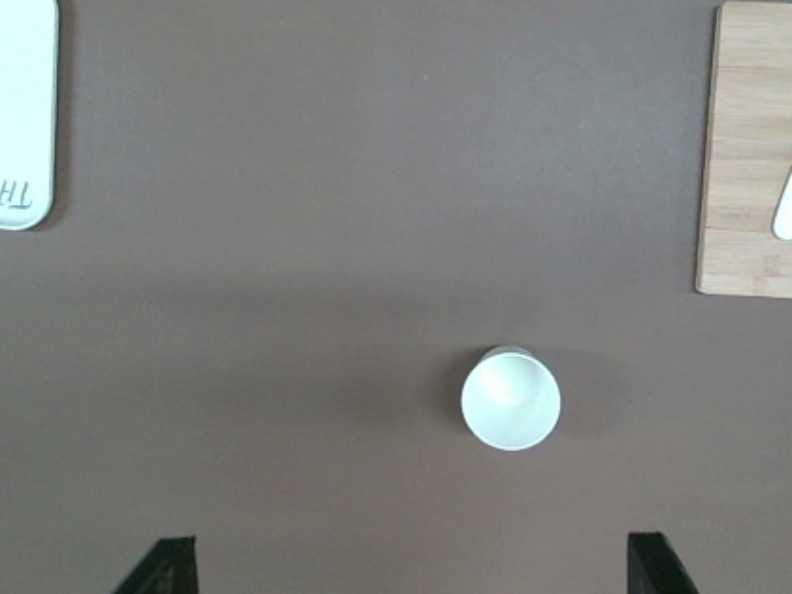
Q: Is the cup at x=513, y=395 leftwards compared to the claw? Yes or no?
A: No
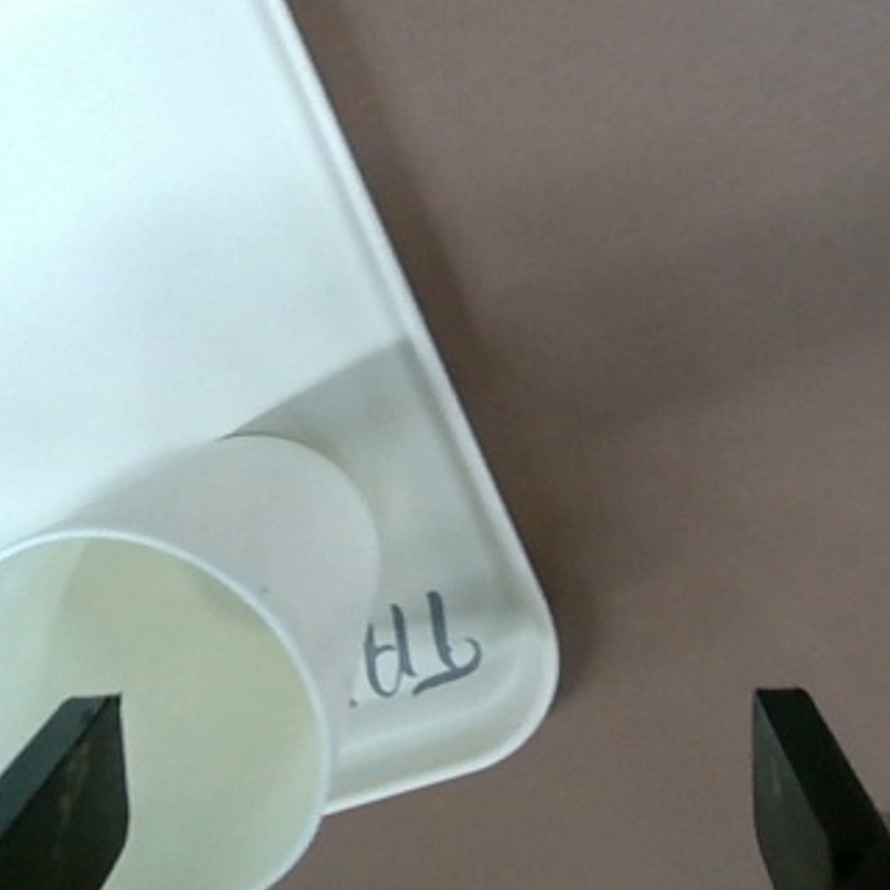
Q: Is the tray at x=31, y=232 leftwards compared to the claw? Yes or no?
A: Yes
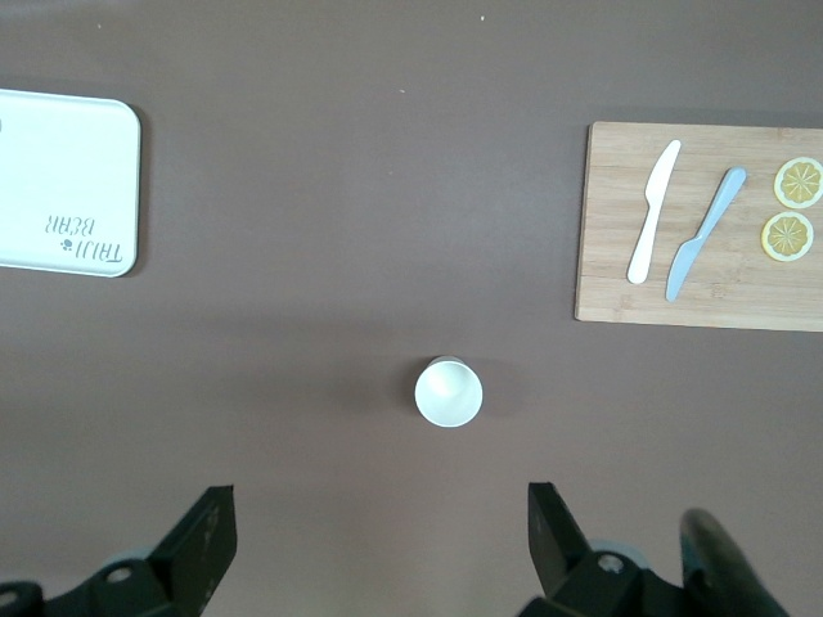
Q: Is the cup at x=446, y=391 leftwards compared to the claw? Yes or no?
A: No
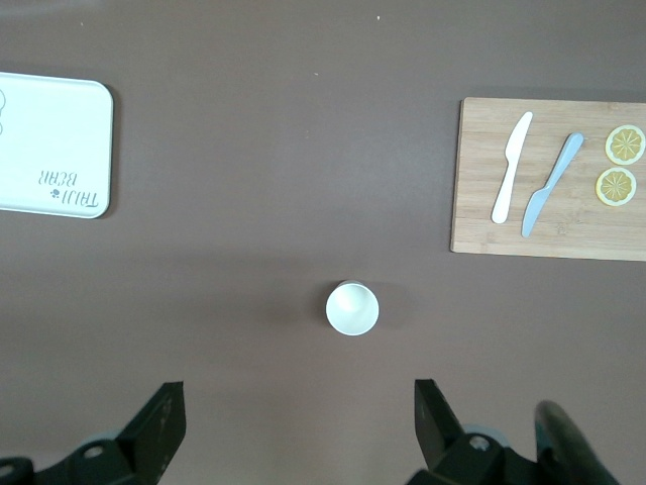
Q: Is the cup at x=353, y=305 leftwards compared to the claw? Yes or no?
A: No
